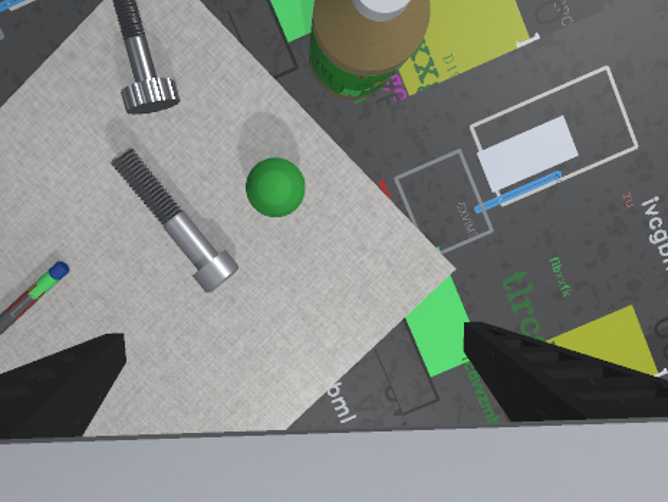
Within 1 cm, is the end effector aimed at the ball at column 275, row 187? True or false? false
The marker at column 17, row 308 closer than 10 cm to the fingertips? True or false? false
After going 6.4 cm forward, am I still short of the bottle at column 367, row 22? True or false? true
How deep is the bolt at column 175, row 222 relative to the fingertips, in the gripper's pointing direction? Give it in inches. Close to 9.6 in.
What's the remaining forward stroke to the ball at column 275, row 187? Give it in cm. 22.6 cm.
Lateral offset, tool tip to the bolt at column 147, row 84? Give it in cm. That's 9.7 cm left.
